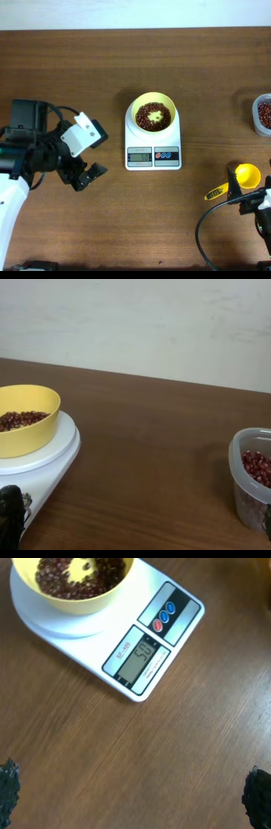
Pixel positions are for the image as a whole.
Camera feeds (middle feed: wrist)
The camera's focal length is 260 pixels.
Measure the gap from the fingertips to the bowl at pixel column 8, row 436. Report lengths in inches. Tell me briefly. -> Right now, the bowl at pixel column 8, row 436 is 9.4 inches from the gripper tips.
